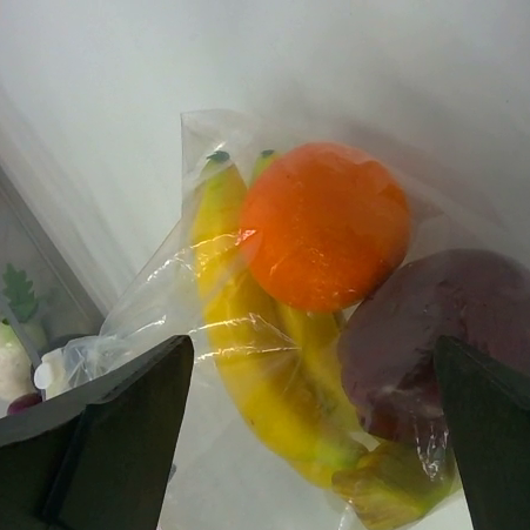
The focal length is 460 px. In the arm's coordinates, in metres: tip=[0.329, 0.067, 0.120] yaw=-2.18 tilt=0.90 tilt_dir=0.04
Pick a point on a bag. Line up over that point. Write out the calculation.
Bag: at (314, 269)
Going straight down, the gripper lands at: (377, 319)
Error right in the image ≈ -0.023 m
Error up in the image ≈ 0.018 m
Image right, in the arm's axes = (cos(yaw), sin(yaw)) = (cos(-2.18), sin(-2.18)) = (-0.572, -0.820)
Image up, in the arm's axes = (-sin(yaw), cos(yaw)) = (0.820, -0.572)
Move = error right · image right + error up · image up = -0.023 · (-0.572, -0.820) + 0.018 · (0.820, -0.572) = (0.028, 0.009) m
Target = tip + move = (0.329, 0.067) + (0.028, 0.009) = (0.357, 0.076) m
Distance to move = √(0.028² + 0.009²) = 0.029 m
Already lined up (within 0.02 m)? 0.029 ≥ 0.02, so no
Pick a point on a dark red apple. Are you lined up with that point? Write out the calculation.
Dark red apple: at (473, 296)
Going straight down, the gripper lands at: (377, 319)
Error right in the image ≈ 0.033 m
Error up in the image ≈ 0.011 m
Image right, in the arm's axes = (cos(yaw), sin(yaw)) = (cos(-2.18), sin(-2.18)) = (-0.572, -0.820)
Image up, in the arm's axes = (-sin(yaw), cos(yaw)) = (0.820, -0.572)
Move = error right · image right + error up · image up = 0.033 · (-0.572, -0.820) + 0.011 · (0.820, -0.572) = (-0.010, -0.033) m
Target = tip + move = (0.329, 0.067) + (-0.010, -0.033) = (0.319, 0.034) m
Distance to move = √((-0.010)² + (-0.033)²) = 0.034 m
Lined up (within 0.02 m)? 0.034 ≥ 0.02, so no
